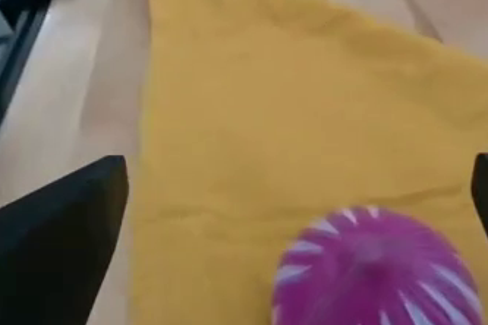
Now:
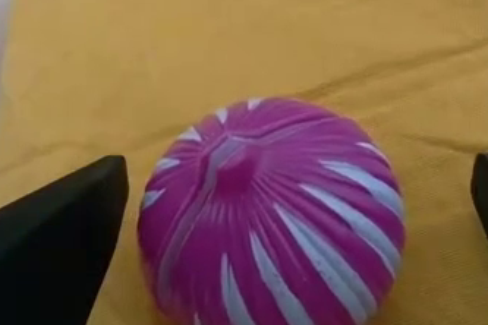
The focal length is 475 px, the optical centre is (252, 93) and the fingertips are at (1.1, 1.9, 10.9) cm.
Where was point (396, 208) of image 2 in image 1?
[477, 308]
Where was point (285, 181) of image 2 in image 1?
[408, 278]
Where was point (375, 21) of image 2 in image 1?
[463, 146]
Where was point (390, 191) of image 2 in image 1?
[473, 294]
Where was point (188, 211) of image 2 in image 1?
[332, 289]
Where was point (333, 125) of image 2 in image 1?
[433, 236]
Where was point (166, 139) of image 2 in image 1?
[290, 220]
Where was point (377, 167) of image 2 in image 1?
[466, 275]
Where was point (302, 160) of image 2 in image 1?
[419, 263]
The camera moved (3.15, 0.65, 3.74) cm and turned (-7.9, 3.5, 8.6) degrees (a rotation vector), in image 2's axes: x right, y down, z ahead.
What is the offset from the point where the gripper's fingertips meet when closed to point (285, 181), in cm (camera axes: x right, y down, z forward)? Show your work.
Match in image 1: (408, 278)
Lens distortion: small
Corrected for the turn = (408, 278) rotated by (7.9, -3.5, -8.6) degrees = (391, 182)
Shift in x = 391 − 285 = 106 px
Pixels from centre = 391 − 252 = 139 px
Depth = (focal length × move right − pixels from centre × move ahead) ÷ shift = (475 × 3.15 − 139 × 3.74) ÷ 106 = (1496.25 − 519.86) ÷ 106 = 976.39 ÷ 106 = 9.2 cm
Right of the camera = (x − centre x) × depth ÷ focal length = (285 − 252) × 9.2 ÷ 475 = 0.6 cm
Down from the camera = (y − centre y) × depth ÷ focal length = (181 − 93) × 9.2 ÷ 475 = 1.7 cm
From the fingertips = (right, down, depth) − fingertips = (0.6, 1.7, 9.2) − (1.1, 1.9, 10.9) = (-0.5, -0.2, -1.7) cm
Between the fingers? yes
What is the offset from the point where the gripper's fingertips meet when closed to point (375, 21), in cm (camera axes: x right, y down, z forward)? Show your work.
Match in image 1: (463, 146)
Lens distortion: small
Corrected for the turn = (463, 146) rotated by (7.9, -3.5, -8.6) degrees = (429, 51)
Shift in x = 429 − 375 = 54 px
Pixels from centre = 429 − 252 = 177 px
Depth = (focal length × move right − pixels from centre × move ahead) ÷ shift = (475 × 3.15 − 177 × 3.74) ÷ 54 = (1496.25 − 661.98) ÷ 54 = 834.27 ÷ 54 = 15.4 cm
Right of the camera = (x − centre x) × depth ÷ focal length = (375 − 252) × 15.4 ÷ 475 = 4.0 cm
Down from the camera = (y − centre y) × depth ÷ focal length = (21 − 93) × 15.4 ÷ 475 = -2.3 cm
From the fingertips = (right, down, depth) − fingertips = (4.0, -2.3, 15.4) − (1.1, 1.9, 10.9) = (2.9, -4.2, 4.5) cm
Between the fingers? no
